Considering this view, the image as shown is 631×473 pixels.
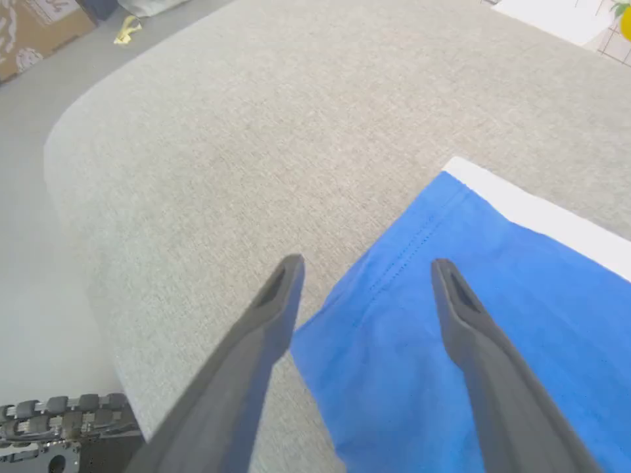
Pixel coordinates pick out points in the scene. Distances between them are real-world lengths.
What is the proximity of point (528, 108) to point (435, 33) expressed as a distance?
133mm

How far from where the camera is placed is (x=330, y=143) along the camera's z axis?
26.4 centimetres

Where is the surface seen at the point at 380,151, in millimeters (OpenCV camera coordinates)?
(51, -66, 247)

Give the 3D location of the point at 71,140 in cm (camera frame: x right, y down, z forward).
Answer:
(-26.9, -10.7, 38.9)

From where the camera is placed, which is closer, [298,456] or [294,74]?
[298,456]

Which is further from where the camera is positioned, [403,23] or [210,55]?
[210,55]

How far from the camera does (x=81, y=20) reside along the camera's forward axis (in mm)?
1326

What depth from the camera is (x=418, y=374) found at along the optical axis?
14.0cm

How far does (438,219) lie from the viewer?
0.544ft

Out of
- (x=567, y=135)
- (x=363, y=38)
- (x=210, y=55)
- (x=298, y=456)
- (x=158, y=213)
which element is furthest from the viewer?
(x=210, y=55)

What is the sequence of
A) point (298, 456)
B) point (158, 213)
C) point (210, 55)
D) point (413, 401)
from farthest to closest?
point (210, 55) > point (158, 213) > point (298, 456) > point (413, 401)

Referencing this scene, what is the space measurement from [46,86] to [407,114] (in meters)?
1.528

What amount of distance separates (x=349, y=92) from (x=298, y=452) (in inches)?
10.76

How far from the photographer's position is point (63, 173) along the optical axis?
0.368 metres

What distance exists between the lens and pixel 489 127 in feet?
0.771

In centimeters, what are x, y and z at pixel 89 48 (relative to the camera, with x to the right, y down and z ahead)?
(-86.6, -72.2, 132.7)

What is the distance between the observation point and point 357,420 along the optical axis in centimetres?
14.4

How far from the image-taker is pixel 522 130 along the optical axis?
8.95 inches

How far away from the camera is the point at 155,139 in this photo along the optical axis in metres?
0.332

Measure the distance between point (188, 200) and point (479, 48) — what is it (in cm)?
29.4

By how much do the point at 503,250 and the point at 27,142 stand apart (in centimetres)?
145.9

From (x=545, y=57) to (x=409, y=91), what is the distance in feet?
0.426

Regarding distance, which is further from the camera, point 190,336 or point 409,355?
point 190,336
